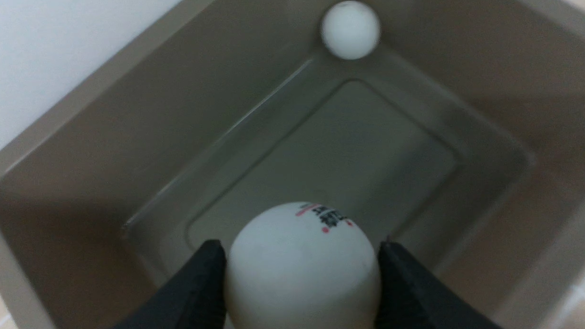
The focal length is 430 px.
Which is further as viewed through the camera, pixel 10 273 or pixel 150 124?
pixel 150 124

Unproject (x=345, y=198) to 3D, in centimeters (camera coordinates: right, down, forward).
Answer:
(3.5, 2.3, 28.5)

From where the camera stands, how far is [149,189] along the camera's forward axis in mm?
302

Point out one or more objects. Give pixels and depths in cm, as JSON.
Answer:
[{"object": "white table tennis ball", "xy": [302, 272], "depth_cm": 9.5}, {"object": "box floor", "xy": [348, 152], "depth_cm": 29.7}]

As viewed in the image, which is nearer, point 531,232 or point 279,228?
point 279,228

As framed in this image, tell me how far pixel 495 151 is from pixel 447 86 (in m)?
0.06

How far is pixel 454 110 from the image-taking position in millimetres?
300

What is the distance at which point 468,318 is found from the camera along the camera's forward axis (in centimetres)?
7.9

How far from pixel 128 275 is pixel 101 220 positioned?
42 millimetres

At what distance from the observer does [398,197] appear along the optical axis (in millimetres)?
281

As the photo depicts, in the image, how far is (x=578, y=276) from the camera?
0.17 metres

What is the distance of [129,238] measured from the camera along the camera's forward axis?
0.961 ft

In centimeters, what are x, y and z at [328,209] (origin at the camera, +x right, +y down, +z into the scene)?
(1.0, 1.2, 11.2)

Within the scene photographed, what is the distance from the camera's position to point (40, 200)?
0.24 m

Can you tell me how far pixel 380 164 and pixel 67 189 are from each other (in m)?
0.20

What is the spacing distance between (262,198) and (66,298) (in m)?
0.13

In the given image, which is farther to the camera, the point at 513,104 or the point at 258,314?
the point at 513,104

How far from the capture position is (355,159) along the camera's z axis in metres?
0.29
